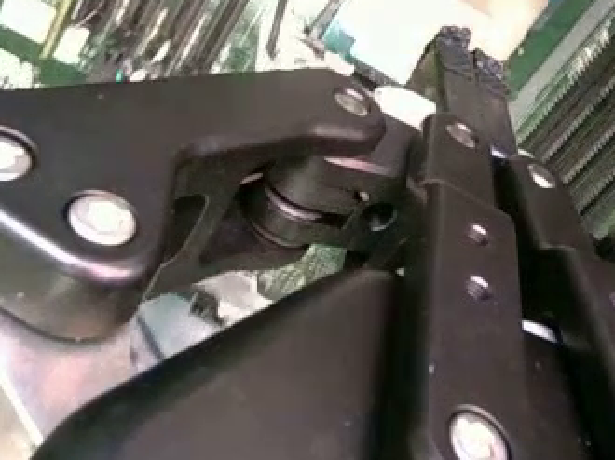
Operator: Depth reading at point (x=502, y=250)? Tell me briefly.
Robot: It's roughly 9.1 cm from the lens.
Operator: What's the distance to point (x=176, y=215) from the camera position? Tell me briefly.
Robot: 9.9 cm.
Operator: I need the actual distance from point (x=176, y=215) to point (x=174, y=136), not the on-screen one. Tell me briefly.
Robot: It's about 1.4 cm.
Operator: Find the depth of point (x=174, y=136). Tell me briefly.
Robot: Maybe 8.8 cm.
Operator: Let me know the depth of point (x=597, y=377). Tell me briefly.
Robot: The depth is 8.1 cm.
